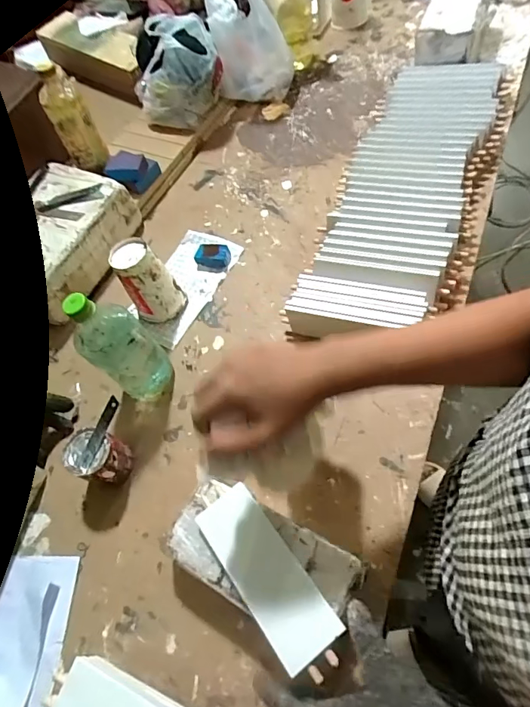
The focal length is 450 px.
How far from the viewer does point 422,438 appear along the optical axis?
0.556 meters

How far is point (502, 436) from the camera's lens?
0.987 ft

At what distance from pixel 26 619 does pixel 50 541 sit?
0.295 ft

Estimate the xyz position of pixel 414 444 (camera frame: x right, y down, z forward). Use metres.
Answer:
(0.187, 0.113, 0.555)

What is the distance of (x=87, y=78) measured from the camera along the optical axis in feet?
4.227

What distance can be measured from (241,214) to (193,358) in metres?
0.326

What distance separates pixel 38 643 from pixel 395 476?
1.564 feet

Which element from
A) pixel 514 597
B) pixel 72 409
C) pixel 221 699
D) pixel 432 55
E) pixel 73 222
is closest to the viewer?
pixel 514 597

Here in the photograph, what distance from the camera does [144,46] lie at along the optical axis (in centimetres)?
104.5

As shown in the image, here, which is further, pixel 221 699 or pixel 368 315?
pixel 368 315

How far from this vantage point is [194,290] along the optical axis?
0.778 meters

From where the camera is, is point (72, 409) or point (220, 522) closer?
point (220, 522)

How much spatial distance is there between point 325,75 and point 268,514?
42.29 inches

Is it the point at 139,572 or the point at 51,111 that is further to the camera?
the point at 51,111

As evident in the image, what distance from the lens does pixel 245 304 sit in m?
0.731

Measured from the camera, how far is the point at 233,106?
3.494 ft

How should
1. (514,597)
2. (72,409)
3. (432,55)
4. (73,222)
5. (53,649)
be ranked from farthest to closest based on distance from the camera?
1. (432,55)
2. (73,222)
3. (72,409)
4. (53,649)
5. (514,597)

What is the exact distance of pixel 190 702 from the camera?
475 mm

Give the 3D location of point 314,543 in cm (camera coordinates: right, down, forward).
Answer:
(5.2, 19.9, 46.7)

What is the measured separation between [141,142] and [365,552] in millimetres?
962

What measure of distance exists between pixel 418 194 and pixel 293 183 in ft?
0.874

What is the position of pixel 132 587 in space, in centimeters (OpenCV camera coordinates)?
(-16.4, 28.9, 55.0)

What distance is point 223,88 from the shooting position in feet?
3.380
